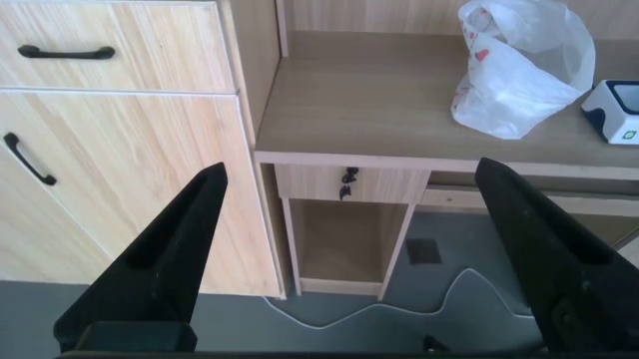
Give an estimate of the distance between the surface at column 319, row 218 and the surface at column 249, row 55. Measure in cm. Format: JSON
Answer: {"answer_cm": 71.4}
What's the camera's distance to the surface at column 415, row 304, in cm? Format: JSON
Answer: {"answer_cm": 107.4}
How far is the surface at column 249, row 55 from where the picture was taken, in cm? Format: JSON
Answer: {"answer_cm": 51.2}
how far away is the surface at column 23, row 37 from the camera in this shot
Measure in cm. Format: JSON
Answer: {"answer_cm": 43.7}
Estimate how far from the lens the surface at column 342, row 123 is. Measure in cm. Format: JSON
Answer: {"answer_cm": 62.0}
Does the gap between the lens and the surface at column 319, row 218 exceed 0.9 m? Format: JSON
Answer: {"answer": true}
